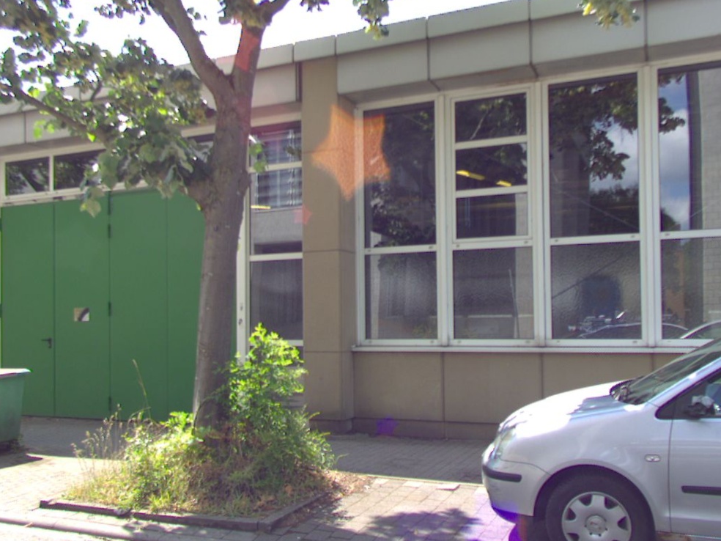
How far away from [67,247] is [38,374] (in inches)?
80.3

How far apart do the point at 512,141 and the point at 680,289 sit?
2.48m

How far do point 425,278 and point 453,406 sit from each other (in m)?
1.56

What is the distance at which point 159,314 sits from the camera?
10.6m

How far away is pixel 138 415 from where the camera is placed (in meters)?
10.6

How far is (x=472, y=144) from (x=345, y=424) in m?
3.67

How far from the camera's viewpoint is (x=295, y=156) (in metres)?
11.1

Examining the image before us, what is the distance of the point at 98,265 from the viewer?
11089 millimetres

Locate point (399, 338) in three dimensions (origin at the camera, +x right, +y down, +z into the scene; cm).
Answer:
(57, 98, 1077)

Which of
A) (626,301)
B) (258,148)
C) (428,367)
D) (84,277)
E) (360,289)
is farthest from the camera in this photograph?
(84,277)

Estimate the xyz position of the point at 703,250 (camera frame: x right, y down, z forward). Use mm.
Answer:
(3681, -204, 8014)

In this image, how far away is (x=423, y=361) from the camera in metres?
8.90

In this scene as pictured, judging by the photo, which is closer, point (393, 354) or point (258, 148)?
point (258, 148)

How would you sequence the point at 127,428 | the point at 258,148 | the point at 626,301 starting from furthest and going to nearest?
the point at 127,428 > the point at 626,301 > the point at 258,148

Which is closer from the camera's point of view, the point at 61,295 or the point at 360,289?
the point at 360,289

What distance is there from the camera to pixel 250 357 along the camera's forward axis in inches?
265

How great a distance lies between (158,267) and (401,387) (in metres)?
4.13

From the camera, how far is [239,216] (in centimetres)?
640

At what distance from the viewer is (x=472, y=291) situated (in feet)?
29.2

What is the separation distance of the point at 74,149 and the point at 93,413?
13.2 ft

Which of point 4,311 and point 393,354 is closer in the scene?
point 393,354

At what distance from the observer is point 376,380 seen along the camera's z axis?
9114mm

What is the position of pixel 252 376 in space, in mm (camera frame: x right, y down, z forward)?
(-908, 864, 6059)
